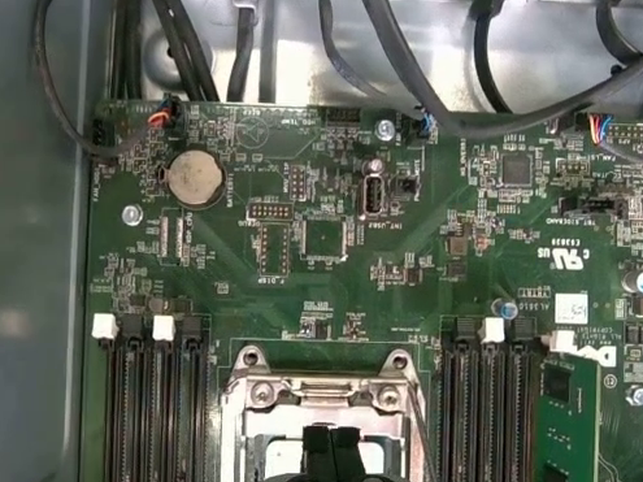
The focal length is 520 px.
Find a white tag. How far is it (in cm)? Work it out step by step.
Location: (569, 309)
Opposite edges: (555, 309), (587, 309)
Apparent size = 587 − 555 = 32 px
Physical size ≈ 1.3 cm
Depth = focal length × physical size / apparent size = 520 × 1.3 / 32 = 21.1 cm
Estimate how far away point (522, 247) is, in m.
0.198
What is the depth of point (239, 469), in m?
0.189
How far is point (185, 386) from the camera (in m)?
0.191
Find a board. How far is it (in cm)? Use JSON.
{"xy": [279, 194], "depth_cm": 19.6}
